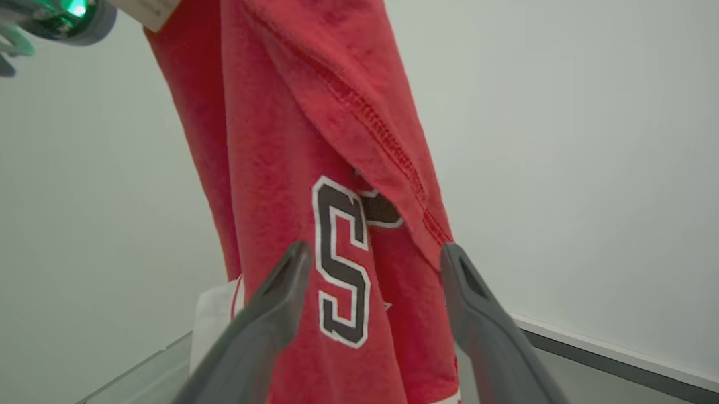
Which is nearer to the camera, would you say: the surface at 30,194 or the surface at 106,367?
The surface at 30,194.
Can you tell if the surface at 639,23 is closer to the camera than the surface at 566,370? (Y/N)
Y.
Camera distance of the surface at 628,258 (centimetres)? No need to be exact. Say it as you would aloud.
Fifty-two centimetres.
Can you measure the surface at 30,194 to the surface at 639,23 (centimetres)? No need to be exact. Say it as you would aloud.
Ninety-five centimetres.
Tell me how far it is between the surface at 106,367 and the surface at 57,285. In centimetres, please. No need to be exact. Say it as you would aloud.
Nineteen centimetres.
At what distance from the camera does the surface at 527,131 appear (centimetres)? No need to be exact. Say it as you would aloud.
Fifty-six centimetres.
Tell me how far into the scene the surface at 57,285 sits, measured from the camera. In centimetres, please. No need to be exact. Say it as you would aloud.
Fifty-seven centimetres.
